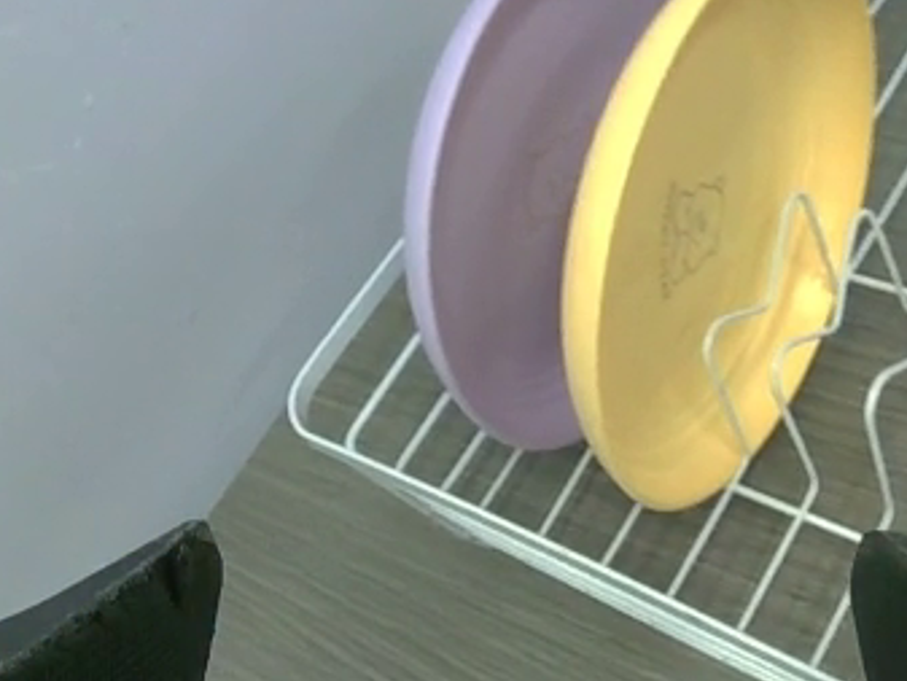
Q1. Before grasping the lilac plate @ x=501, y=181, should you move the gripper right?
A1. no

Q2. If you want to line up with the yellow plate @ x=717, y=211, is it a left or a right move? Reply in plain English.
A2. My answer: right.

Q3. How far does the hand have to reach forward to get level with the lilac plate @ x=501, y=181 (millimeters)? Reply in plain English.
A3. Around 217 millimetres forward.

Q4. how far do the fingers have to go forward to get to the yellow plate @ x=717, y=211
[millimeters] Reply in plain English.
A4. 218 millimetres ahead.

